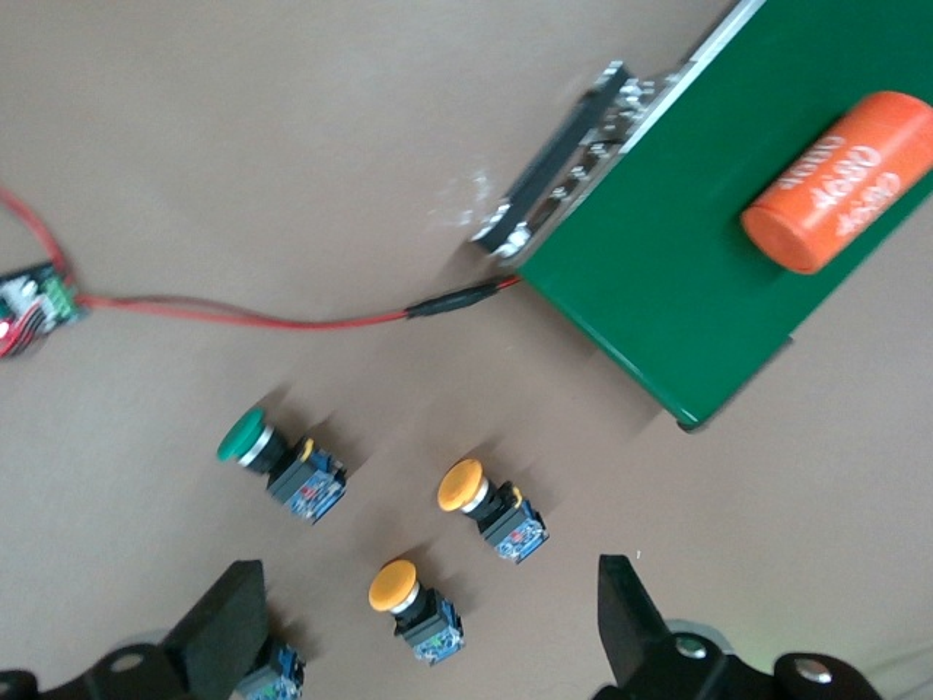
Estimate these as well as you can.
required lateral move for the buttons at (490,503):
right
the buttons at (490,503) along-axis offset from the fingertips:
8 inches
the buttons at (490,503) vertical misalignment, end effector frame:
down: 2 inches
